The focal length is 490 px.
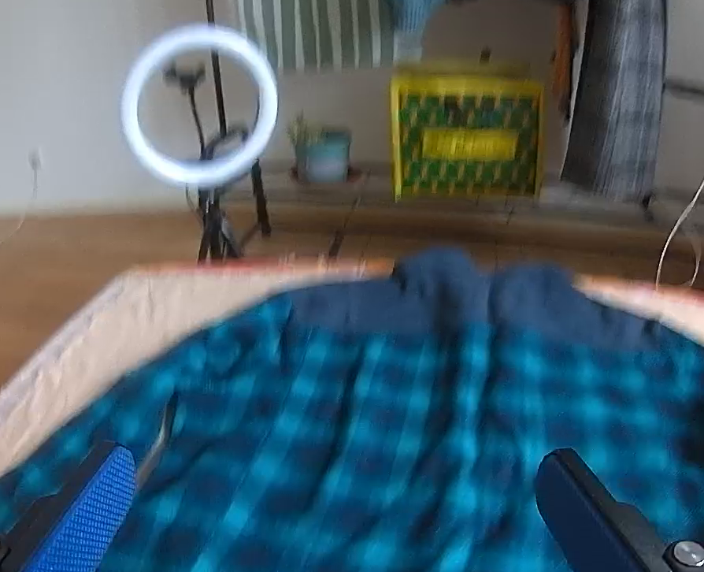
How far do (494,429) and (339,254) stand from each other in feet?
3.08

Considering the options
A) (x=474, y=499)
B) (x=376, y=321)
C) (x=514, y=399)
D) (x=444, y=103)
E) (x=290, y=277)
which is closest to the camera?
(x=474, y=499)

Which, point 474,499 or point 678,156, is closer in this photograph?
point 474,499

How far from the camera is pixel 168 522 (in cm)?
31.4

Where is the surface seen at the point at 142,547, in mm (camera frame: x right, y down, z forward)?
(-154, 194, 298)

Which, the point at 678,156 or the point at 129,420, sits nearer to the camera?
the point at 129,420

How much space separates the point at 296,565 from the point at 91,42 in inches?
72.33

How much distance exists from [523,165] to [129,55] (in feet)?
4.42

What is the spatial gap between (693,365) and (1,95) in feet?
8.19

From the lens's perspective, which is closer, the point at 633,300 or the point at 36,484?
the point at 36,484

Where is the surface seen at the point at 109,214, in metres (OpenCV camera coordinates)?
(-0.999, -0.303, 1.821)

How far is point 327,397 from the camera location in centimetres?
42.5

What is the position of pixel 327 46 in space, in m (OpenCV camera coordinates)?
(-0.050, -0.528, 0.980)

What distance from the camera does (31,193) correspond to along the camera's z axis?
1.91 meters

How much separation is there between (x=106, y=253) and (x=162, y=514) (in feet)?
4.62

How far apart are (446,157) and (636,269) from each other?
2.020 feet

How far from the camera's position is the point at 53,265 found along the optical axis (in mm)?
1473

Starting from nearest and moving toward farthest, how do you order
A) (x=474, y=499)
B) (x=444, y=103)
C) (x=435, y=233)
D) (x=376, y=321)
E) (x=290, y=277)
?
1. (x=474, y=499)
2. (x=376, y=321)
3. (x=290, y=277)
4. (x=444, y=103)
5. (x=435, y=233)

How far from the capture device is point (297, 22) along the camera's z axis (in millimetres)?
961

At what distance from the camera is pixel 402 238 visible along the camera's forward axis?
1.32m

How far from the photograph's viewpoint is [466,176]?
3.263 ft

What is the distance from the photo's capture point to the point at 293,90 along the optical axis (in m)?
1.15

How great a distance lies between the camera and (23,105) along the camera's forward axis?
166.8cm
